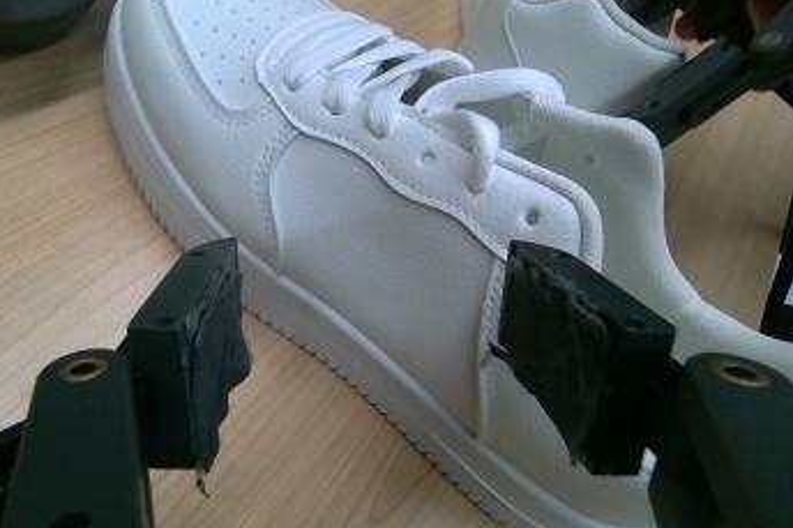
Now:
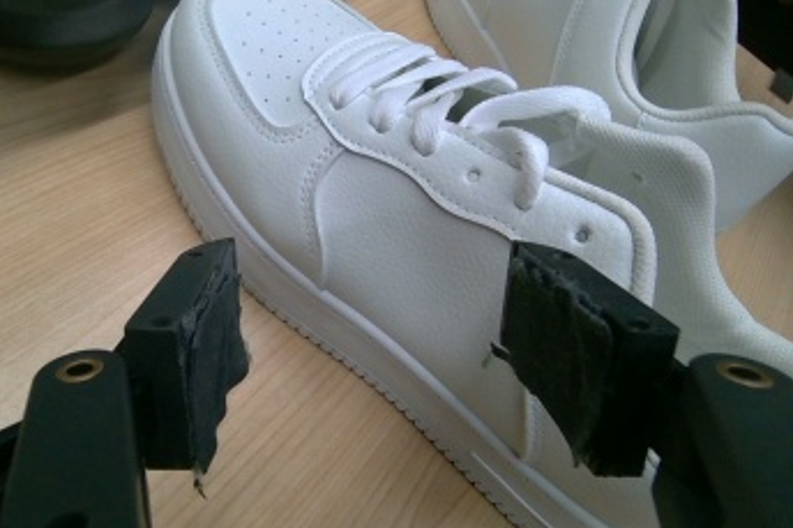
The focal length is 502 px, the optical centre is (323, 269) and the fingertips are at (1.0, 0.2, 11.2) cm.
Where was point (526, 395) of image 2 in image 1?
[480, 377]
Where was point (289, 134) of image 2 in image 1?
[243, 117]
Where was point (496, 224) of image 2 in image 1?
[449, 208]
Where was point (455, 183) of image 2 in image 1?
[409, 166]
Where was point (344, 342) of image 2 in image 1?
[304, 327]
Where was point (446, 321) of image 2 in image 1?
[404, 306]
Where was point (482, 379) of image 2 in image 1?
[439, 362]
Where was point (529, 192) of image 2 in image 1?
[480, 175]
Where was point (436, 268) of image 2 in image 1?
[392, 252]
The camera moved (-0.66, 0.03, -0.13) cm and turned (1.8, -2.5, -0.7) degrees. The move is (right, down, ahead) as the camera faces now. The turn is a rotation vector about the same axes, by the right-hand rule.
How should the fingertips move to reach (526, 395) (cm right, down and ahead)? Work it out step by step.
Match in image 1: (480, 377)
Lens distortion: small
With the camera's turn undone = (480, 377) rotated by (-1.8, 2.5, 0.7) degrees = (504, 397)
Shift in x = 504 − 526 = -22 px
Pixels from centre = 504 − 323 = 181 px
Depth = (focal length × move right − pixels from centre × move ahead) / shift = (502 × (-0.66) − 181 × (-0.13)) / (-22) = (-331.32 − (-23.53)) / (-22) = -307.79 / (-22) = 14.0 cm
Right of the camera = (x − centre x) × depth / focal length = (526 − 323) × 14.0 / 502 = 5.7 cm
Down from the camera = (y − centre y) × depth / focal length = (395 − 269) × 14.0 / 502 = 3.5 cm
Offset = (right, down, depth) − fingertips = (5.7, 3.5, 14.0) − (1.0, 0.2, 11.2) = (4.7, 3.3, 2.8) cm
Between the fingers? no
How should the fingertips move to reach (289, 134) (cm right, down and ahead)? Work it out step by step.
Match in image 1: (243, 117)
Lens distortion: small
With the camera's turn undone = (243, 117) rotated by (-1.8, 2.5, 0.7) degrees = (268, 134)
Shift in x = 268 − 289 = -21 px
Pixels from centre = 268 − 323 = -55 px
Depth = (focal length × move right − pixels from centre × move ahead) / shift = (502 × (-0.66) − (-55) × (-0.13)) / (-21) = (-331.32 − 7.15) / (-21) = -338.47 / (-21) = 16.1 cm
Right of the camera = (x − centre x) × depth / focal length = (289 − 323) × 16.1 / 502 = -1.1 cm
Down from the camera = (y − centre y) × depth / focal length = (134 − 269) × 16.1 / 502 = -4.3 cm
Offset = (right, down, depth) − fingertips = (-1.1, -4.3, 16.1) − (1.0, 0.2, 11.2) = (-2.1, -4.5, 4.9) cm
Between the fingers? no
